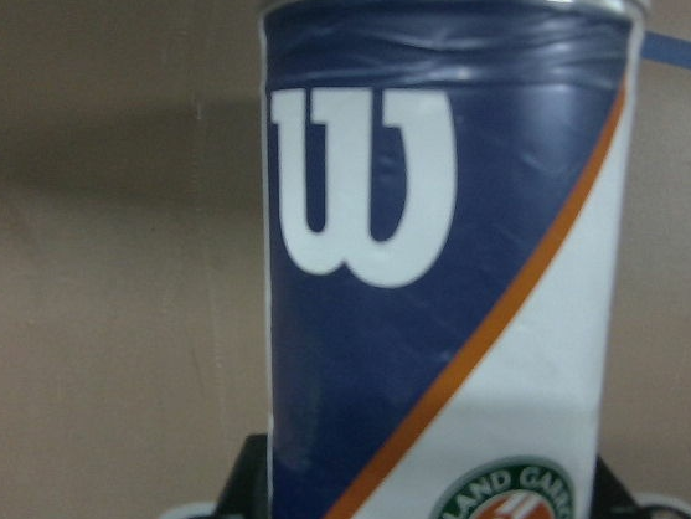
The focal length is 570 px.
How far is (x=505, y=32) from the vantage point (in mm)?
84

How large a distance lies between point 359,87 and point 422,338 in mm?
43

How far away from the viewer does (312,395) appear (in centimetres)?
10.8

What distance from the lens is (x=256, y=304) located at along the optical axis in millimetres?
175

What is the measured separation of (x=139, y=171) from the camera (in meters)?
0.170

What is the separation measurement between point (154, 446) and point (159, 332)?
34mm

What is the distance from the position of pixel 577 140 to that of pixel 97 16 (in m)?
0.142

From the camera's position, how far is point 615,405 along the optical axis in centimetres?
19.0

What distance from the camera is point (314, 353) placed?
0.105 meters

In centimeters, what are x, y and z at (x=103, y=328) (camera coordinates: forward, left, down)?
(17.1, 7.0, 2.0)

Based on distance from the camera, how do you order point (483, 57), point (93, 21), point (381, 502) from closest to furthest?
point (483, 57), point (381, 502), point (93, 21)

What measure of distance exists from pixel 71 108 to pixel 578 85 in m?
0.141

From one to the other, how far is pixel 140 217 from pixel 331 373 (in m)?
0.094

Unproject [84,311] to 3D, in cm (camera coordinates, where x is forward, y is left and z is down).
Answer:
(17.0, 7.5, 1.5)

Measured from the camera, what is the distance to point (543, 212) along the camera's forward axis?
0.306ft

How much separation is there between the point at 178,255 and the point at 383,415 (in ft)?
0.308

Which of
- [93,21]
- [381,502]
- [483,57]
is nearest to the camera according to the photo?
[483,57]

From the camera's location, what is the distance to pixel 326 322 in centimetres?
10.2

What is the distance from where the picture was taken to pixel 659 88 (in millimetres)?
186

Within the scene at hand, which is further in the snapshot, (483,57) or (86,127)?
(86,127)

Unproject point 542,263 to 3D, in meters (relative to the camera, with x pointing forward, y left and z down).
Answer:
(0.097, -0.034, 0.001)

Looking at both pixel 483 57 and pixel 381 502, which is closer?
pixel 483 57

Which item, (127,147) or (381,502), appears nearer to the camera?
(381,502)
